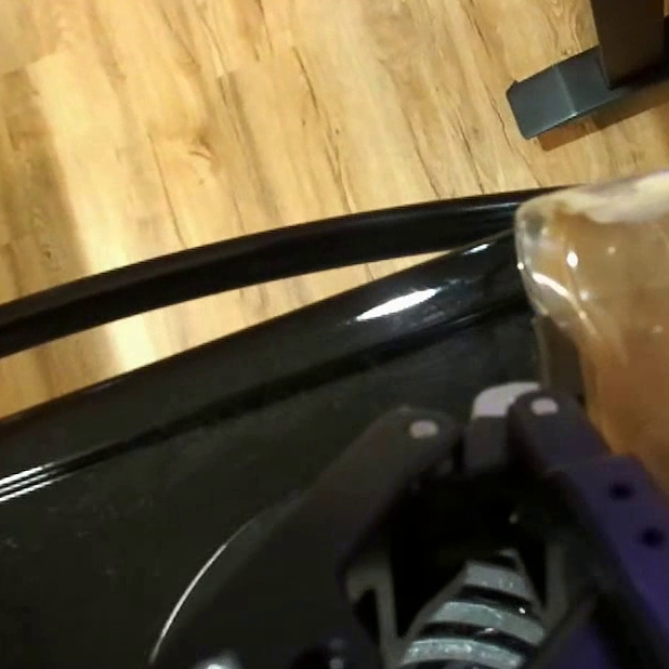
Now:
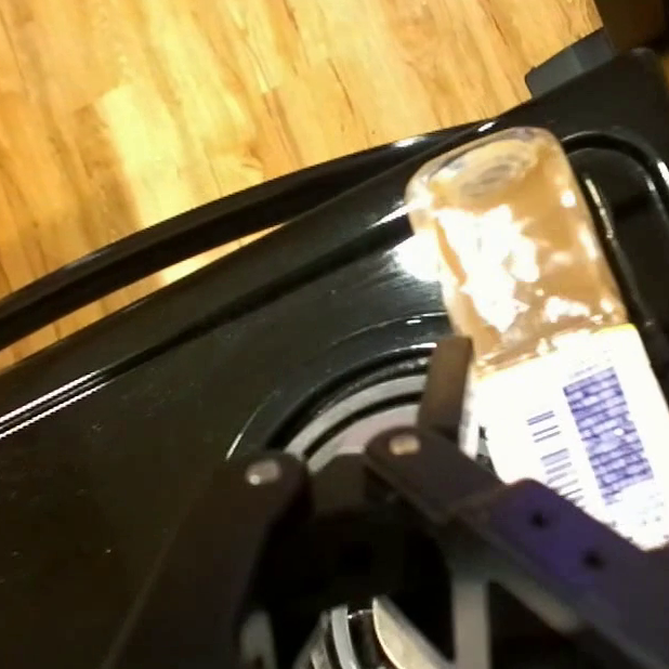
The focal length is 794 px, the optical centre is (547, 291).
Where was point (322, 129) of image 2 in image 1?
[280, 121]
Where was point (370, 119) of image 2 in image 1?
[335, 116]
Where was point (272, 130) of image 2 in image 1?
[225, 118]
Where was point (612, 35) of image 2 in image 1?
[605, 57]
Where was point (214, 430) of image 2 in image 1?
[167, 561]
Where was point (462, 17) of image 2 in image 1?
[443, 19]
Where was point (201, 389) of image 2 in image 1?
[155, 509]
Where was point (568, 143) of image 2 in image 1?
hidden
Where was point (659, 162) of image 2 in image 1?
out of view
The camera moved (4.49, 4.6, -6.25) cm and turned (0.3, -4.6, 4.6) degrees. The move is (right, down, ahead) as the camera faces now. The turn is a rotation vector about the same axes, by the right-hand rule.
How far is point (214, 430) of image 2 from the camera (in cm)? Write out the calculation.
Match in image 1: (167, 561)
Lens distortion: small
With the camera's turn undone = (167, 561) rotated by (-0.3, 4.6, -4.6) degrees = (264, 583)
Disparity in y = 583 - 430 = 153 px
Pixels from centre = 583 - 291 = 292 px
Depth = (focal length × move down - pixels from centre × move ahead) / disparity = (794 × 4.6 - 292 × (-6.25)) / 153 = (3652.4 - (-1825)) / 153 = 5477.4 / 153 = 35.8 cm
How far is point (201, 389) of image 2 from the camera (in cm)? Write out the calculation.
Match in image 1: (155, 509)
Lens distortion: small
With the camera's turn undone = (155, 509) rotated by (-0.3, 4.6, -4.6) degrees = (249, 533)
Disparity in y = 533 - 389 = 144 px
Pixels from centre = 533 - 291 = 242 px
Depth = (focal length × move down - pixels from centre × move ahead) / disparity = (794 × 4.6 - 242 × (-6.25)) / 144 = (3652.4 - (-1512.5)) / 144 = 5164.9 / 144 = 35.9 cm
